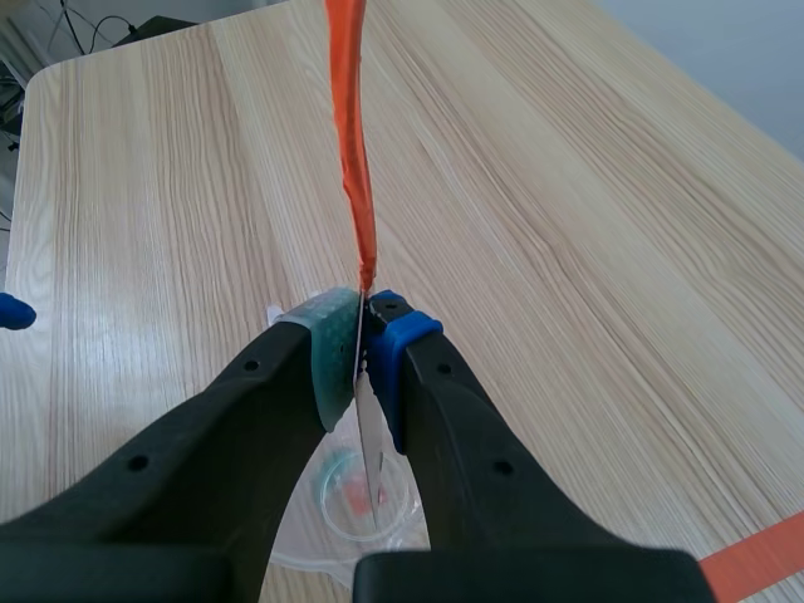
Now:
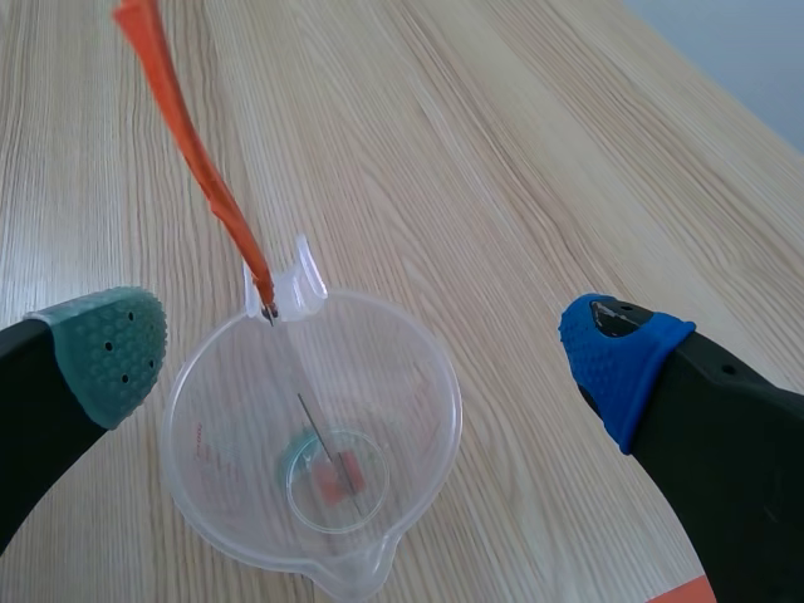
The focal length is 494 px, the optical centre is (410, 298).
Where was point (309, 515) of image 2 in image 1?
[341, 526]
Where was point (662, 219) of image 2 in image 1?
[652, 233]
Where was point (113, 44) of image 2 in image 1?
[148, 115]
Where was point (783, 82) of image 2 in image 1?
[776, 79]
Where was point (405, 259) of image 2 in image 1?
[413, 292]
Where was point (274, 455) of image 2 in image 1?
[309, 475]
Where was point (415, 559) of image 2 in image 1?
hidden
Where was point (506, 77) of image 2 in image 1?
[501, 107]
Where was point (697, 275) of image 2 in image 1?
[686, 285]
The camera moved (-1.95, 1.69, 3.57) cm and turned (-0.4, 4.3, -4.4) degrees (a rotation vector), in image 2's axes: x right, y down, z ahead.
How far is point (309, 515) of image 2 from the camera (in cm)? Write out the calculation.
Same point in image 1: (341, 526)
Lens distortion: small
Without the rotation = (341, 526) rotated by (0.4, -4.3, 4.4) degrees = (286, 518)
Parallax in x = 286 - 309 = -23 px
Pixels from centre = 286 - 410 = -124 px
Depth = (focal length × move right - pixels from centre × move ahead) / parallax = (494 × (-1.95) - (-124) × 3.57) / (-23) = (-963.3 - (-442.68)) / (-23) = -520.62 / (-23) = 22.6 cm
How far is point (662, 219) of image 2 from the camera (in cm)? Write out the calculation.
Same point in image 1: (652, 233)
Lens distortion: small
Without the rotation = (652, 233) rotated by (0.4, -4.3, 4.4) degrees = (612, 248)
Parallax in x = 612 - 662 = -50 px
Pixels from centre = 612 - 410 = 202 px
Depth = (focal length × move right - pixels from centre × move ahead) / parallax = (494 × (-1.95) - 202 × 3.57) / (-50) = (-963.3 - 721.14) / (-50) = -1684.44 / (-50) = 33.7 cm
